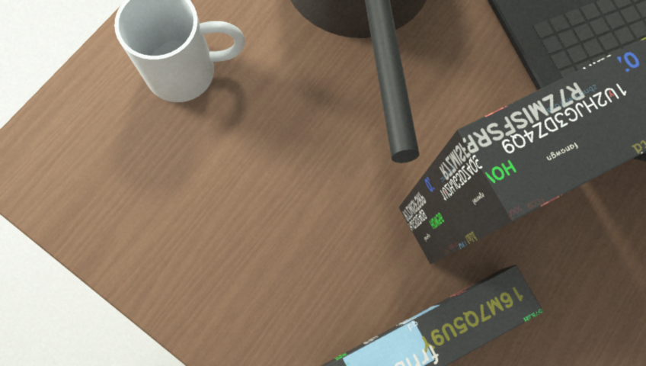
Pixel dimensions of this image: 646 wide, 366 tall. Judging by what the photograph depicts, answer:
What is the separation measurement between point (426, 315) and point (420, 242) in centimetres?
7.3

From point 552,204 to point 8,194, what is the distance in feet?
1.718

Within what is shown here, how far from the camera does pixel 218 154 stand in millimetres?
540

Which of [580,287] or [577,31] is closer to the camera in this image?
[580,287]

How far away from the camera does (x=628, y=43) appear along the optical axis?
572mm

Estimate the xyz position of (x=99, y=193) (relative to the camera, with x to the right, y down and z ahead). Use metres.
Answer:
(-0.214, 0.010, 0.526)

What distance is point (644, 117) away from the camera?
0.330m

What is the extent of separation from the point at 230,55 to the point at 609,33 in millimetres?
391

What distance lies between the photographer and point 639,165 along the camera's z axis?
55.0cm

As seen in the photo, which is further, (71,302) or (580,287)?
(71,302)

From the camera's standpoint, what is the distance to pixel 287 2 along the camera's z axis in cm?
58.6

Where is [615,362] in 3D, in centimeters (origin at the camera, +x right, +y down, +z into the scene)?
(26.6, 16.3, 50.0)

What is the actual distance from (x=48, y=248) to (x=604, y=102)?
1.556 ft

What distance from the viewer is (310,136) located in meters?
0.548

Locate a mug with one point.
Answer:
[164, 36]

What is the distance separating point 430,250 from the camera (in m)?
0.494

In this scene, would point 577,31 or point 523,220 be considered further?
point 577,31

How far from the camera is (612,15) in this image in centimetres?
57.9
